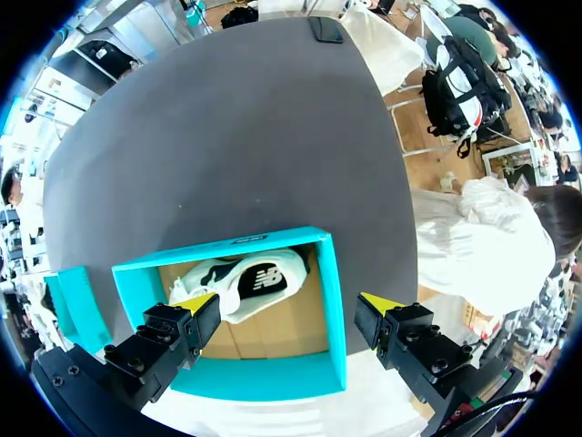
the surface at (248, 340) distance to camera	37 cm
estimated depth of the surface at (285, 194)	36 cm
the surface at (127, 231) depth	36 cm
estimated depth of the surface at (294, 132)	36 cm
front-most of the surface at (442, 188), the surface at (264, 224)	The surface at (264, 224)
